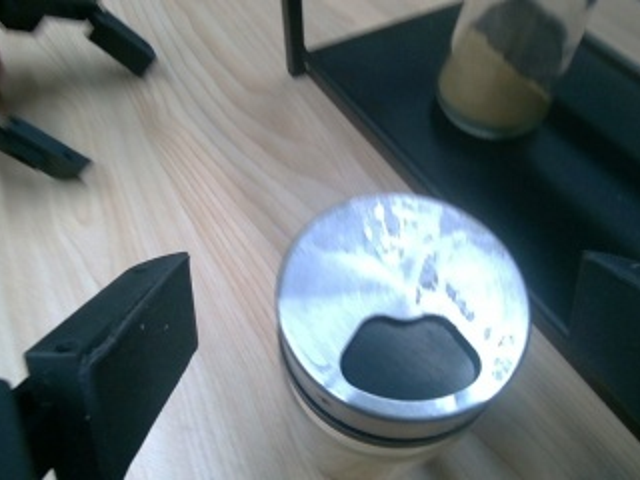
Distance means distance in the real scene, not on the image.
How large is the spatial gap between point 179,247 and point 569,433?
0.636 ft

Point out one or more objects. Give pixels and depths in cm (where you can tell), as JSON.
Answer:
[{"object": "shiny metal lid", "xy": [401, 301]}, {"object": "black two-tier metal rack", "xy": [619, 181], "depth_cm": 24.2}]

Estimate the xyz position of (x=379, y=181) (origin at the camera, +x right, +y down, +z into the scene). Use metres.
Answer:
(0.034, -0.034, 0.248)

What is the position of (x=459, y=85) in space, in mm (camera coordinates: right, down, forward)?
(81, -90, 248)

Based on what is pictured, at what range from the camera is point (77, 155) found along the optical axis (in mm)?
245

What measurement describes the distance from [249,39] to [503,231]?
0.772ft

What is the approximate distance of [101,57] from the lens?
0.317 meters

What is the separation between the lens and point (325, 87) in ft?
0.952

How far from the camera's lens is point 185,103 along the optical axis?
0.940 feet

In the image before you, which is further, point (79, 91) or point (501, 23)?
point (79, 91)

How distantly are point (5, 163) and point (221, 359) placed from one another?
0.595 ft

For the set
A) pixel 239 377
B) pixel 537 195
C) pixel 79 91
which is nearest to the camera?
pixel 239 377

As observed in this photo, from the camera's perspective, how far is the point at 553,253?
0.213 meters

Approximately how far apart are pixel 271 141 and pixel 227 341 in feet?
0.421

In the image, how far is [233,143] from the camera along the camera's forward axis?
26.5cm

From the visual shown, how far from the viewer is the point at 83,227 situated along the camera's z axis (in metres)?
0.229

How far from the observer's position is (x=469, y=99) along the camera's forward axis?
24.8cm

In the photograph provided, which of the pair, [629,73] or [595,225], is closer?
[595,225]
